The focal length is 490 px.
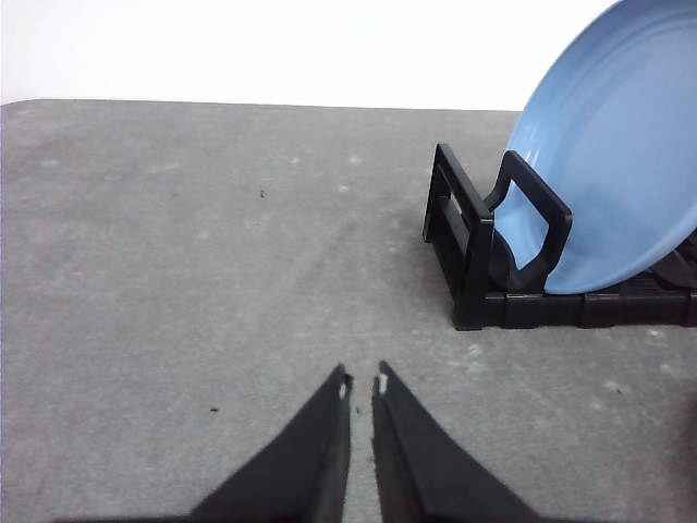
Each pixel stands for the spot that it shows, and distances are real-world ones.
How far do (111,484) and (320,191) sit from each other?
1.021 ft

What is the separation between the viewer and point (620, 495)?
223 mm

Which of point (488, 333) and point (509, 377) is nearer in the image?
point (509, 377)

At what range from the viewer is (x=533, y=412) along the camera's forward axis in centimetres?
26.1

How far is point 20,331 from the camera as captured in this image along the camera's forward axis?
0.952 ft

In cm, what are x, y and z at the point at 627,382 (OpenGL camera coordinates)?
(15.0, -6.9, -28.2)

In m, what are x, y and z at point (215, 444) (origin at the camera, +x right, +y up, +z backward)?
(-0.069, -0.086, -0.234)

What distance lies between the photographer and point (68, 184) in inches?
17.79

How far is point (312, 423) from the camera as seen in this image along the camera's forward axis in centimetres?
9.4

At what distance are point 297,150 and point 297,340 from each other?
311 mm

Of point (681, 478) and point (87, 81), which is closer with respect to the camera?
point (681, 478)

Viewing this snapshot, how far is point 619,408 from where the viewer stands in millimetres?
266

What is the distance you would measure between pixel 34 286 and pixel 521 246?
33.1cm

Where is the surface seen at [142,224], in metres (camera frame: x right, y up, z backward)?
(-0.177, 0.029, -0.399)

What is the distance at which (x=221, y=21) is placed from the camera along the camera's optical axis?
63.6cm

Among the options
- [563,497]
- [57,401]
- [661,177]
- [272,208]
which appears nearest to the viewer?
[563,497]

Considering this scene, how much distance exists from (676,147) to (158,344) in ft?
1.041

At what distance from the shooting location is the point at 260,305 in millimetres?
322

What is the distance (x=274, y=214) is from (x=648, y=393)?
11.86 inches

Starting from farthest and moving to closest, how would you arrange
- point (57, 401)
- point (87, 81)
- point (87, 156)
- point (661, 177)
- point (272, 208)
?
point (87, 81) → point (87, 156) → point (272, 208) → point (661, 177) → point (57, 401)

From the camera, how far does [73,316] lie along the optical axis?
0.304 m

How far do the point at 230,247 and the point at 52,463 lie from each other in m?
0.190

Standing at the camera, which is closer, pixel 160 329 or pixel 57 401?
pixel 57 401
